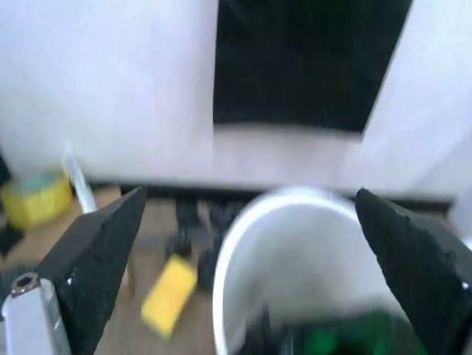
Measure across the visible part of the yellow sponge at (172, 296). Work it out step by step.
Actual span ≈ 6.8 cm
Endpoints: (153, 287), (185, 303)
Span in the image = sqrt((185 - 153)^2 + (303 - 287)^2) = 36 px
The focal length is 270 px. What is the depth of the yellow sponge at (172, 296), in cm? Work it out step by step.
Depth = focal length * actual span / span in the image = 270 * 6.8 / 36 = 51.0 cm
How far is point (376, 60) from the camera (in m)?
0.468
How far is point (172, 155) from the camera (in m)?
0.605
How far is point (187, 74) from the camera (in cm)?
49.8
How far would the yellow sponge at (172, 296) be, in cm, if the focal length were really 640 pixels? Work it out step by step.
Depth = focal length * actual span / span in the image = 640 * 6.8 / 36 = 120.9 cm
